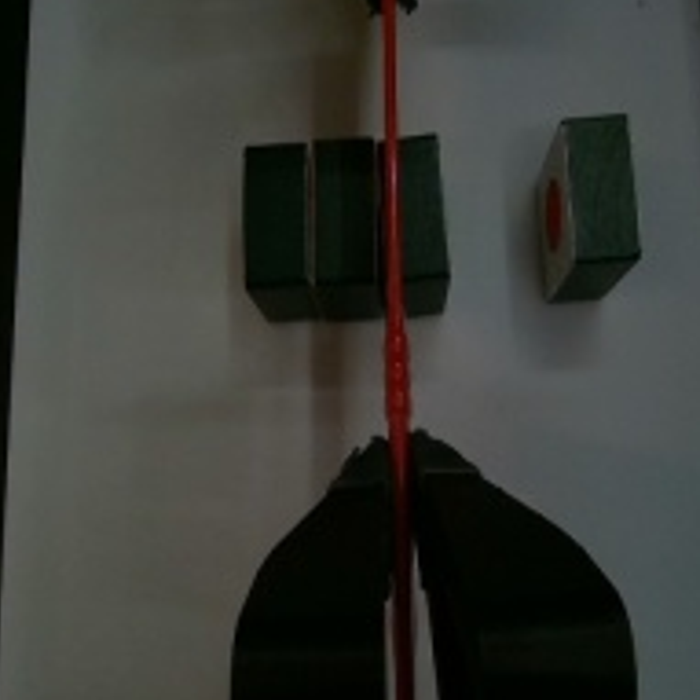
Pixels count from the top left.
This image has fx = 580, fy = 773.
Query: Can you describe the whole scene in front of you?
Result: My dark gripper fingers reach in from the bottom of a dimly lit view, with a thin red object running upright between them. Beyond them, four dark green blocks sit on a pale surface, three in a close row and one apart on the right. The block on the right shows a white side with a red spot.
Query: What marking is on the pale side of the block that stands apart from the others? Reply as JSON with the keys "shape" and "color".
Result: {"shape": "round spot", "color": "red"}
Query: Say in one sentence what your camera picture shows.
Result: It shows dark gripper fingers and a thin red object above a pale surface with several dark green blocks on it.
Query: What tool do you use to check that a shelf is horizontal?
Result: A spirit level
Query: depth check: pixel (371, 540) beyond the sushi roll at (302, 218)? Reply YES or NO.
Result: NO.
